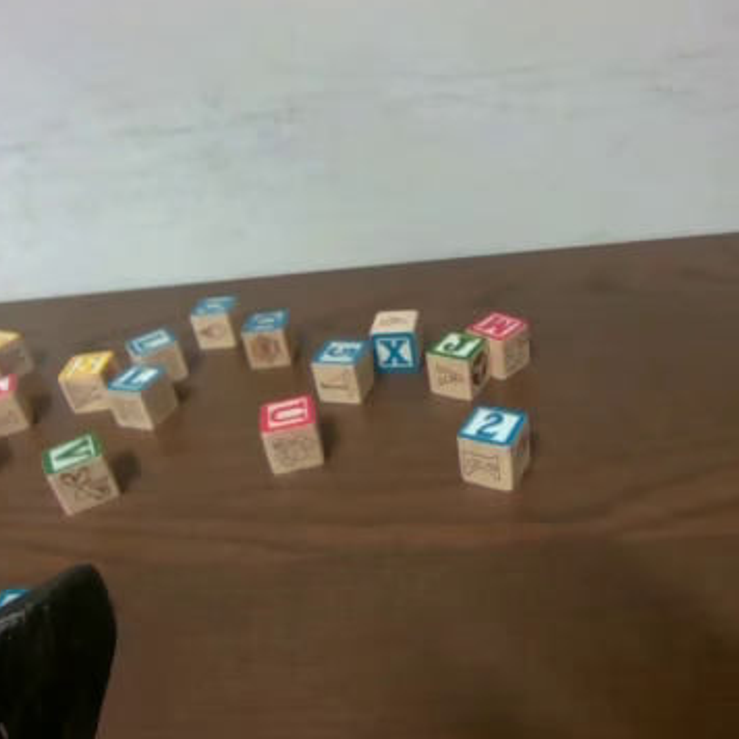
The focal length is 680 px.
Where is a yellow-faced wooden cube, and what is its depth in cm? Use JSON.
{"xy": [92, 368], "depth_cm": 45.7}
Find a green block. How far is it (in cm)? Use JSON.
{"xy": [81, 449], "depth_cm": 37.6}
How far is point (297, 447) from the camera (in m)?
0.379
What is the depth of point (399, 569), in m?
0.315
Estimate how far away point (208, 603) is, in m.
0.311
